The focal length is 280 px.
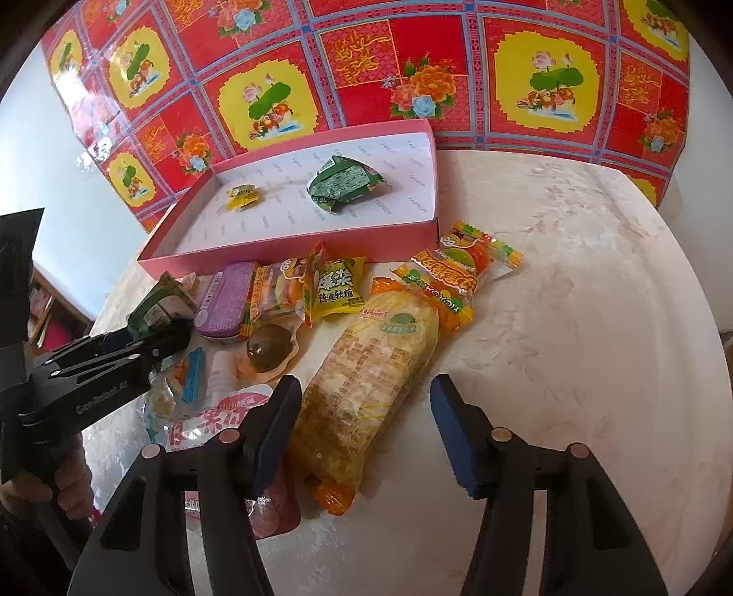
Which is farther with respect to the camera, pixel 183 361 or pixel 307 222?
pixel 307 222

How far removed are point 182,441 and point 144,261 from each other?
0.194m

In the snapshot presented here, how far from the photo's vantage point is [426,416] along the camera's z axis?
11.9cm

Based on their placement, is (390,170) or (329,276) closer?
(329,276)

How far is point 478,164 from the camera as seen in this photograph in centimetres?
22.5

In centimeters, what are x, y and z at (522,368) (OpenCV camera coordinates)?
(7.5, 3.0, 12.0)

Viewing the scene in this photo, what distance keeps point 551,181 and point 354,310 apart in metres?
0.206

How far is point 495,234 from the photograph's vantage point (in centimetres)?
17.2

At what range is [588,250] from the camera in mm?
145

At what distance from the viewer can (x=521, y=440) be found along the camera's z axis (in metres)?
0.068

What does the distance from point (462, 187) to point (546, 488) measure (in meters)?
0.215

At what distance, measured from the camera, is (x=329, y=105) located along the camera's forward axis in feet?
0.763

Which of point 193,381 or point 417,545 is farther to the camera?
point 193,381

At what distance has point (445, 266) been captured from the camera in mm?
138

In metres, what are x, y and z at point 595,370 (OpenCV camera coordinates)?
(0.117, 0.033, 0.107)

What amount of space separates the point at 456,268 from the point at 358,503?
0.121 meters

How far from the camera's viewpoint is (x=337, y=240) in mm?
161

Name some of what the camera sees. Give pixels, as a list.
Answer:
- long clear-film wafer pack (367, 390)
